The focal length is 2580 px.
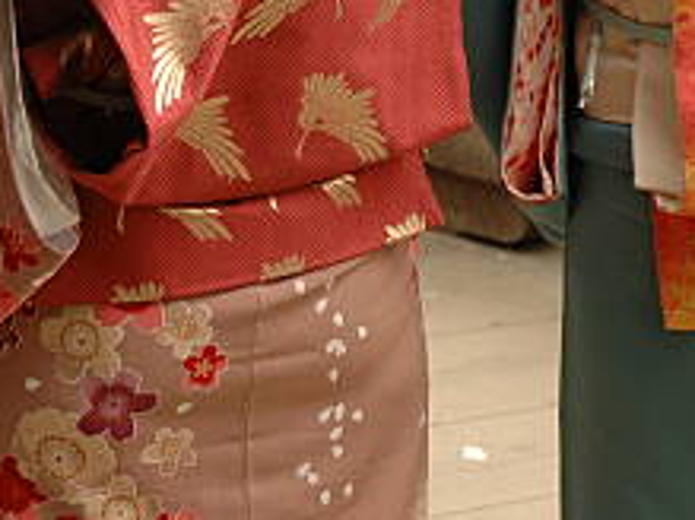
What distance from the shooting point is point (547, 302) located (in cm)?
502

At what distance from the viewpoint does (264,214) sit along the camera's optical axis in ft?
7.07

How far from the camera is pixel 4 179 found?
211 cm

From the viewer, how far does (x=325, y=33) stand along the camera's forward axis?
6.91 feet

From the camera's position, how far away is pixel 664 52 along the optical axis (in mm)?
2364

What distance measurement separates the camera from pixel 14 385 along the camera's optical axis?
85.3 inches

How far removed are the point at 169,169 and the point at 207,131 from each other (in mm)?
46

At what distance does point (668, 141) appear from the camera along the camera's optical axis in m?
2.36

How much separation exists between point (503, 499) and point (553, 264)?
4.01 ft

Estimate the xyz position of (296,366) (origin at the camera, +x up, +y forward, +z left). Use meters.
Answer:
(-0.09, 2.20, 0.04)

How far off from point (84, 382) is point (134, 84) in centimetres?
29

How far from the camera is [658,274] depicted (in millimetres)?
2431

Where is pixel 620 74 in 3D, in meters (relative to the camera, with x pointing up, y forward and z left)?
(0.17, 2.41, -0.25)

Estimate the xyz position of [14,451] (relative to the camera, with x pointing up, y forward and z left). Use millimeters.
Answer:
(-162, 2166, 281)

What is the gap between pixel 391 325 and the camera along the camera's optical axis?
2292 millimetres

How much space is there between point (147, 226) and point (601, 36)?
54cm

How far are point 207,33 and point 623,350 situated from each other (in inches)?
26.1

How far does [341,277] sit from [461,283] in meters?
2.94
